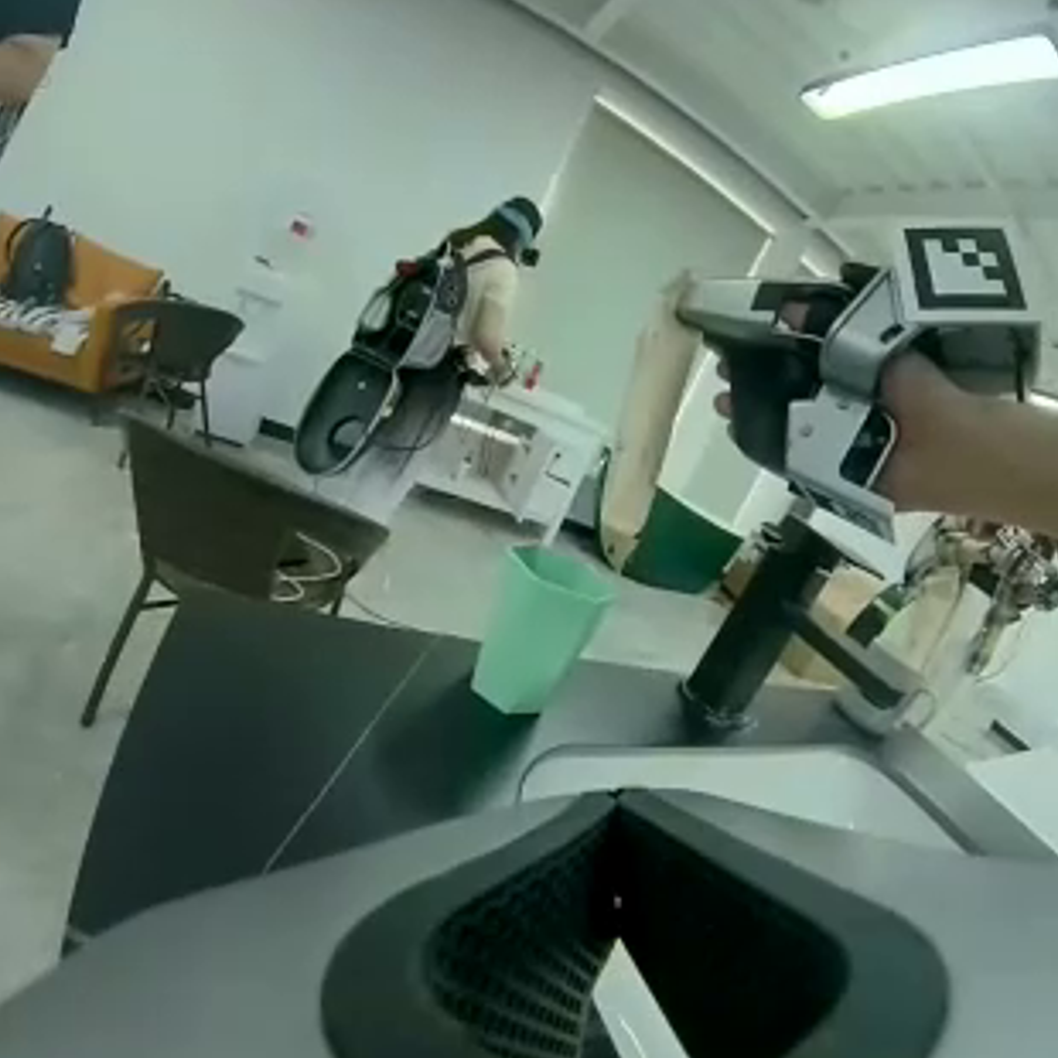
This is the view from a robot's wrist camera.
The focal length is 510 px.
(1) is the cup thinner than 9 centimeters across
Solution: yes
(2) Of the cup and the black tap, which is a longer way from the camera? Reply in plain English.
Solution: In terms of distance to the camera, between the cup and the black tap the larger belongs to the black tap.
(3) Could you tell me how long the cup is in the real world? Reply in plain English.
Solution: Measured end to end, the cup is approximately 10.8 centimeters.
